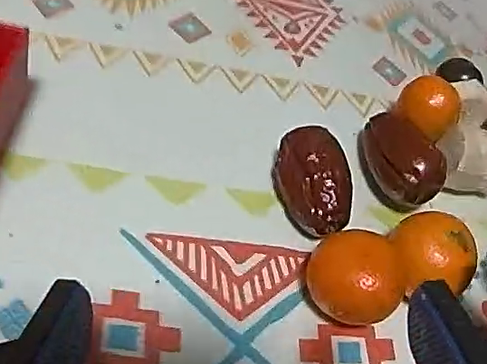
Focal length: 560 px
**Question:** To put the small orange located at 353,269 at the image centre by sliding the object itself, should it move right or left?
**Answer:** Left

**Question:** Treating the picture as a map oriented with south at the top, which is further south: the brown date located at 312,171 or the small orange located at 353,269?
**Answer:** The brown date

